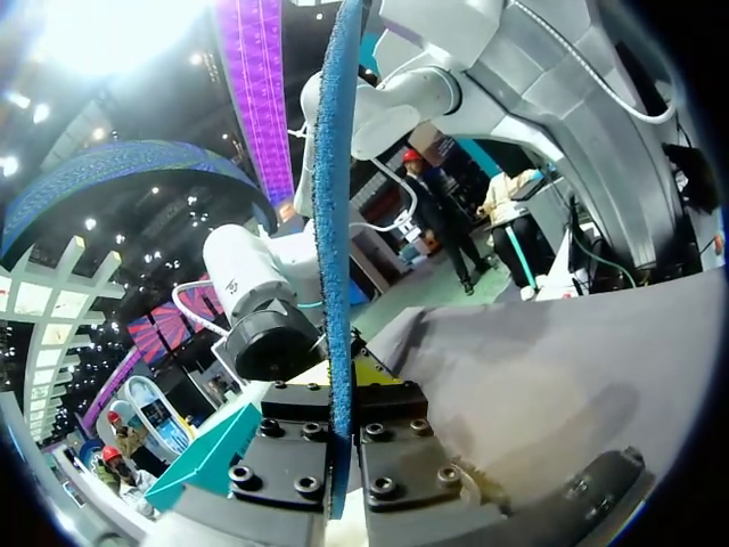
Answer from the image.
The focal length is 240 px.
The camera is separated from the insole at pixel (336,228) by 5.9 cm.
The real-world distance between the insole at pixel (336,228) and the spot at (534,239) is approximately 199.6 cm.
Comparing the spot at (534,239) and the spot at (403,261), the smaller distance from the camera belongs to the spot at (534,239).
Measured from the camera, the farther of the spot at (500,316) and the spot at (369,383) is the spot at (500,316).
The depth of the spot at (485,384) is 26.8 cm.
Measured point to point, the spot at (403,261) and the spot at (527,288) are 434.5 cm apart.
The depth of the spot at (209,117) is 329.1 cm.
